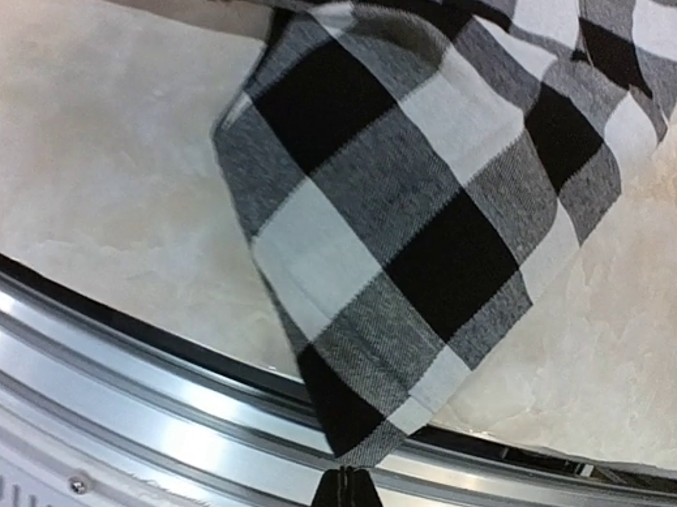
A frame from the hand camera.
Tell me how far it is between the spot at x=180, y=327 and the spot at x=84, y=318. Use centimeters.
Looks like 4.7 centimeters.
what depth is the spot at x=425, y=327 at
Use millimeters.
It's about 153 millimeters away.
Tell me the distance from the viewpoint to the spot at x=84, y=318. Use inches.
Somewhere near 6.9 inches.
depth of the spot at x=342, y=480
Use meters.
Around 0.084 meters.
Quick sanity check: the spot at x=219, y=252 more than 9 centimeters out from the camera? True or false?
true
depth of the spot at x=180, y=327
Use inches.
It's 6.9 inches away.
